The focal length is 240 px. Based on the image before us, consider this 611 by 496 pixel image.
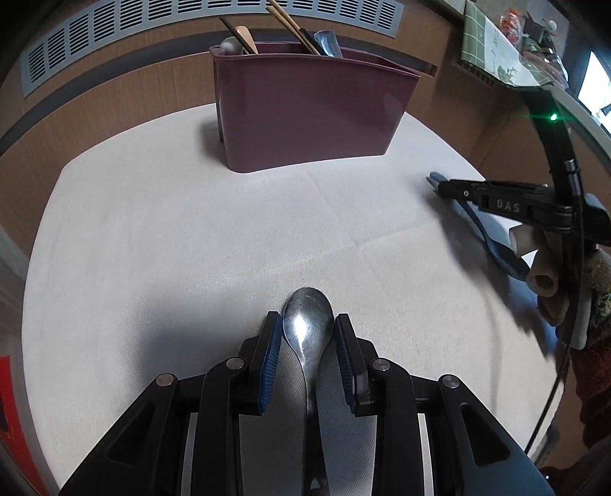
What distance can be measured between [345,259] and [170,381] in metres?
0.125

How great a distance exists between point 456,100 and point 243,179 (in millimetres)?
623

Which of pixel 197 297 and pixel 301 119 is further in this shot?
pixel 301 119

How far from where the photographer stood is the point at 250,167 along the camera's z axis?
188 millimetres

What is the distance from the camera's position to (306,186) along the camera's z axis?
0.191 metres

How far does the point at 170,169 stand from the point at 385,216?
0.200m

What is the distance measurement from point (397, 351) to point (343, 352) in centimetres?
5.3

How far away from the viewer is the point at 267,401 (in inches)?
2.82

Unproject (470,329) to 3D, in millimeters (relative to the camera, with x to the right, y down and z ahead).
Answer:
(122, 53, 138)

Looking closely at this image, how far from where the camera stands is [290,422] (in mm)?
98

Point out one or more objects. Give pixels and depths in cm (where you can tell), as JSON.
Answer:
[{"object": "green checked cloth", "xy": [485, 42]}, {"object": "white cloth-covered table", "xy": [172, 236], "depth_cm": 14.6}, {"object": "metal spoon", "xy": [308, 324], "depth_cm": 11.9}, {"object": "maroon utensil holder", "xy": [305, 111], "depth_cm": 15.9}, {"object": "grey vent grille", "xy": [152, 23]}]

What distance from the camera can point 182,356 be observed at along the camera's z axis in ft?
0.352

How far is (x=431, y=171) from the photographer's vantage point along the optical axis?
0.796 feet

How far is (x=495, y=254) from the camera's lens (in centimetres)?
17.7

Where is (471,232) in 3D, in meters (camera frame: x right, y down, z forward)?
(0.168, -0.025, 0.195)

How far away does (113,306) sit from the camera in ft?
0.367

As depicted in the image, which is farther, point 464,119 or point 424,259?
point 464,119

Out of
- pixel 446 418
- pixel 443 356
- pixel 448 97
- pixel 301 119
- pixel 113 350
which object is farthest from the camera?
pixel 448 97
